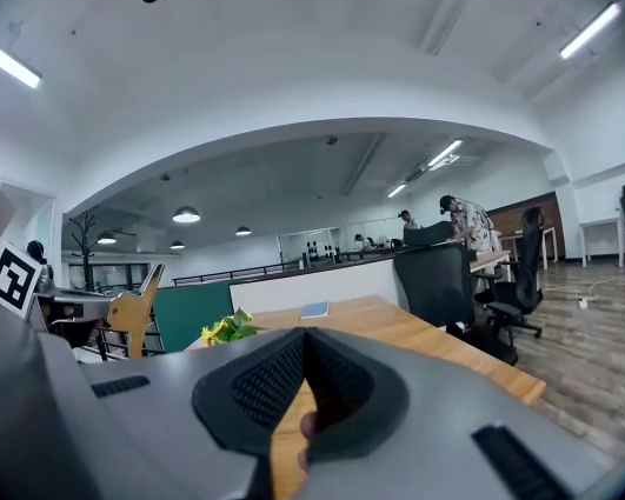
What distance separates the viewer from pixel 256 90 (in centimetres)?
125.1

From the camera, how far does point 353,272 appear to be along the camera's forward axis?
1141 mm

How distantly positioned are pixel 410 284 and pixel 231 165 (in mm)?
4203

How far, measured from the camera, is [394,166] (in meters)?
4.69

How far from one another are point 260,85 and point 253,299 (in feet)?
6.18

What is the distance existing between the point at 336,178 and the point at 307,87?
12.876 ft

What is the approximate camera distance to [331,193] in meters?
5.54

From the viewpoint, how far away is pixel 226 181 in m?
4.24

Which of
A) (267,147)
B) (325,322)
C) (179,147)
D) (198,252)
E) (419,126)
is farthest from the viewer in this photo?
(198,252)

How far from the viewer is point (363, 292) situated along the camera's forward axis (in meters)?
1.14

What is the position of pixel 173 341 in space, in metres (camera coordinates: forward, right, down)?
(1.074, -1.058, 0.722)

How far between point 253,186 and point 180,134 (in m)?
3.71

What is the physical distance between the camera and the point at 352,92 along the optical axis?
1260 mm

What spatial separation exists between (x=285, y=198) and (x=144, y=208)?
448.3cm

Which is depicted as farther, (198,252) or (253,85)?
(198,252)

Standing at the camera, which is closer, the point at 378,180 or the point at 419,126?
the point at 419,126

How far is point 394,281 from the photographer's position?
1.14 m

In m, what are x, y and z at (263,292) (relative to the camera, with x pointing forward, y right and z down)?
(1.109, -0.317, 0.275)

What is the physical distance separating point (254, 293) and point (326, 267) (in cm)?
49.7

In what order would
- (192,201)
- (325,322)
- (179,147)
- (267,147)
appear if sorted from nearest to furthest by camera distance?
(325,322) < (179,147) < (267,147) < (192,201)

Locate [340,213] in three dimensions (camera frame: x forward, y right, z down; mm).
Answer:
(5498, 896, -1148)

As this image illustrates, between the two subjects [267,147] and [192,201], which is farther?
[192,201]

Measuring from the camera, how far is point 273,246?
5.53m
